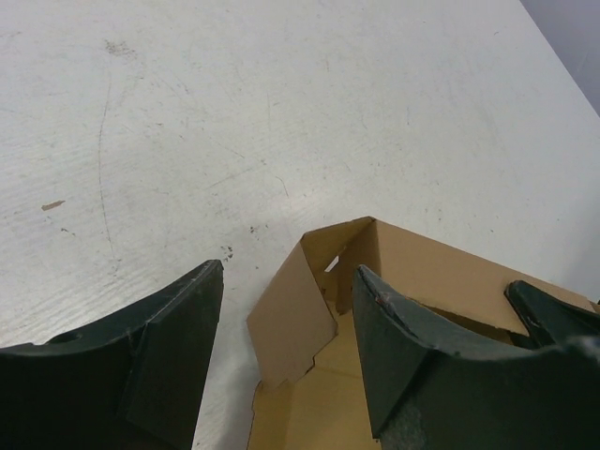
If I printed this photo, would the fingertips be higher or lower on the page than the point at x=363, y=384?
Higher
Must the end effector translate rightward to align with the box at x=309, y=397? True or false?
True
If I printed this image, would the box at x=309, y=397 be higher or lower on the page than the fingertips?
Lower
